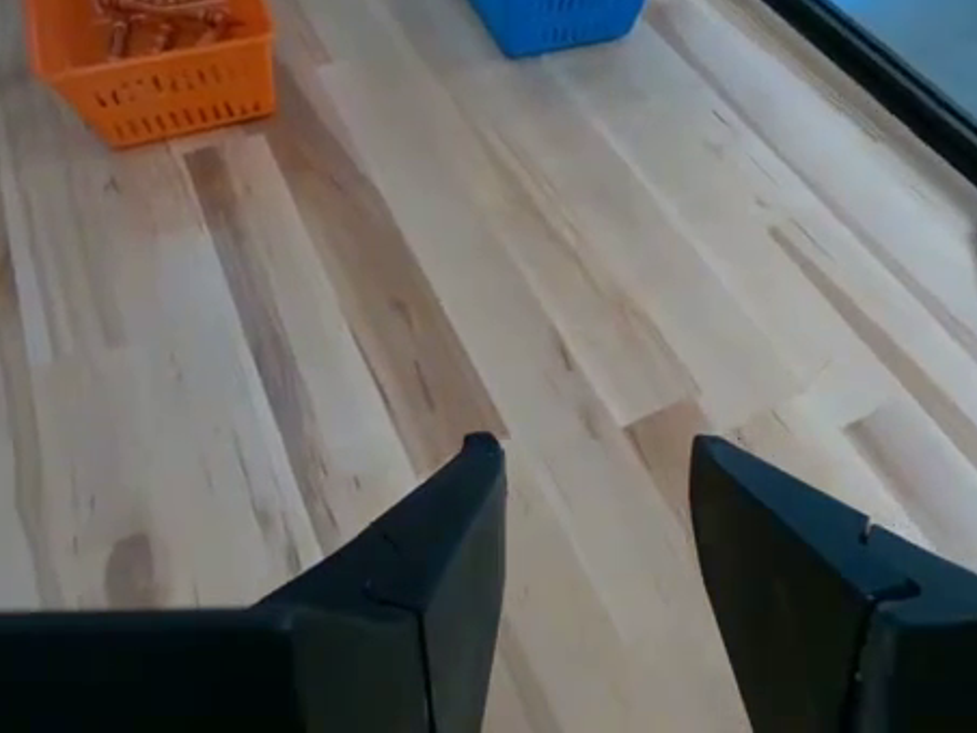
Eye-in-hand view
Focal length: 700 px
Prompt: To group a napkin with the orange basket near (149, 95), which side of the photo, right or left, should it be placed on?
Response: Left.

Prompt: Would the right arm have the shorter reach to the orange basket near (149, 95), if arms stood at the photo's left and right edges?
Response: No.

